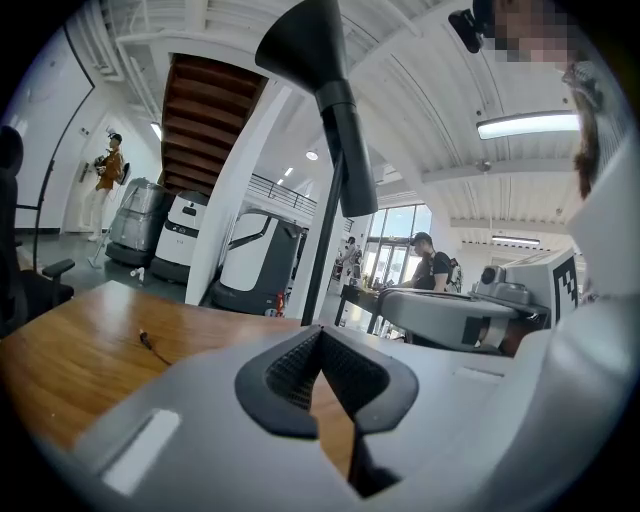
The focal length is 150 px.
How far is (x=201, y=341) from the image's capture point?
317 mm

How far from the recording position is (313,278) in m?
0.152

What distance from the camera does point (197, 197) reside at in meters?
1.385

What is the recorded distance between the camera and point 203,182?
6.813ft

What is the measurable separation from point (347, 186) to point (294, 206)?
7.411 metres

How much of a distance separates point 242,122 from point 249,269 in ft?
6.170

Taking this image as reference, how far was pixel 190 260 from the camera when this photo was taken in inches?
54.33

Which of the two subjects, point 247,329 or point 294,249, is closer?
point 247,329

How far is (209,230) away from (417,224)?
23.379 feet

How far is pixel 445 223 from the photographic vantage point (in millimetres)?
3035

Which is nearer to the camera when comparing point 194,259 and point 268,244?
point 194,259

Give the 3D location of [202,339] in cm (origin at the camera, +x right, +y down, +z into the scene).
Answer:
(-32.6, 24.0, 32.7)

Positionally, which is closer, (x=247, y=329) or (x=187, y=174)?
(x=247, y=329)

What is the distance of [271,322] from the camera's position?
0.599 meters

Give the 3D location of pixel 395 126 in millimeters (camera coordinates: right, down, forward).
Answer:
(979, -1640, 1466)

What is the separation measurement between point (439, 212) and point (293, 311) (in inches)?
138.88

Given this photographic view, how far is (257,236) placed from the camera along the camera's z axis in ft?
4.483
